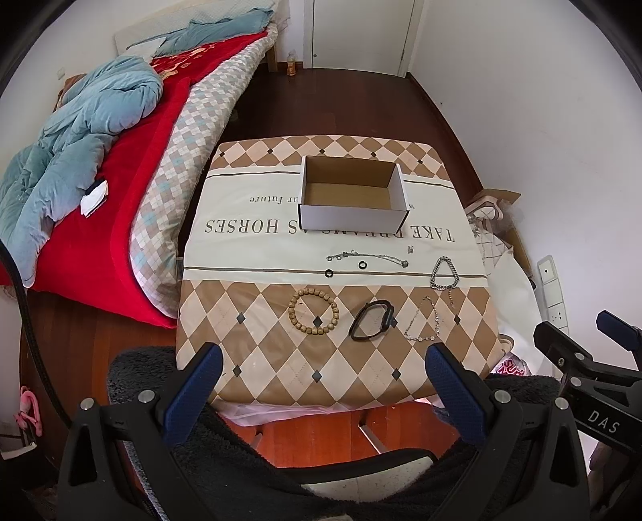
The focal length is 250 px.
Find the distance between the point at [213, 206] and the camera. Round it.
The depth is 45 centimetres.
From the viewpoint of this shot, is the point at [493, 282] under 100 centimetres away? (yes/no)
yes
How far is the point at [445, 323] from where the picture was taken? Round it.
The camera is 38 centimetres from the point at [445, 323].
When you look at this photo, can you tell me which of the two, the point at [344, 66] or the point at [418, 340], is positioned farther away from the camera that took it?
The point at [344, 66] is the farther one.
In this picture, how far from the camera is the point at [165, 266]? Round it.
Looks like 43 centimetres.
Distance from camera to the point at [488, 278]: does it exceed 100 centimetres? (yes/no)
no
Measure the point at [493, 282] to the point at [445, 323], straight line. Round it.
Approximately 47 centimetres.
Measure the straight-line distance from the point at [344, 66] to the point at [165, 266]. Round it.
Best guess: 224 centimetres.
